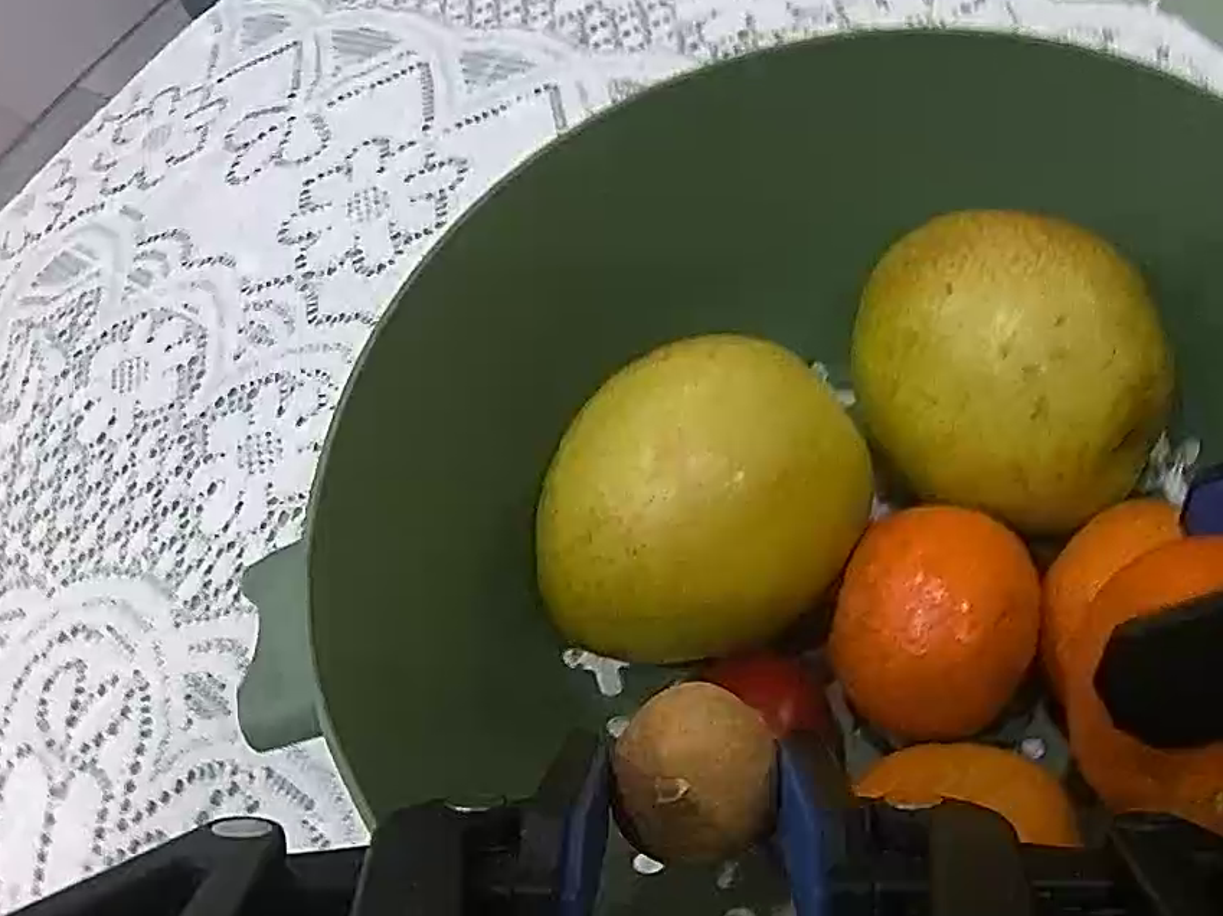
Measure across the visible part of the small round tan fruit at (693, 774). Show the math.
True span ≈ 2.6 cm
Edges: (693, 681), (693, 861)
Span in the image = 861 − 681 = 180 px
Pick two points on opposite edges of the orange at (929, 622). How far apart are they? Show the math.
True span ≈ 3.8 cm
Edges: (835, 603), (1036, 644)
Span in the image = √((1036 − 835)² + (644 − 603)²) = 205 px
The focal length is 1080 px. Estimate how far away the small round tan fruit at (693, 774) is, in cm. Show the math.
Depth = focal length × true span ÷ span in the image = 1080 × 2.6 ÷ 180 = 15.6 cm
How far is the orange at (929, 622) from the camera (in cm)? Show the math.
Depth = focal length × true span ÷ span in the image = 1080 × 3.8 ÷ 205 = 20.0 cm
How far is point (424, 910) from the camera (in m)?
0.084
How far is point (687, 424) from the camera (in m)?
0.189
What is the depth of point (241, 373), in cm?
30.4
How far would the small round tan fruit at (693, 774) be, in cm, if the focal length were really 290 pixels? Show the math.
Depth = focal length × true span ÷ span in the image = 290 × 2.6 ÷ 180 = 4.2 cm
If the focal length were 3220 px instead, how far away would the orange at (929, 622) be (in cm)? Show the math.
Depth = focal length × true span ÷ span in the image = 3220 × 3.8 ÷ 205 = 59.7 cm
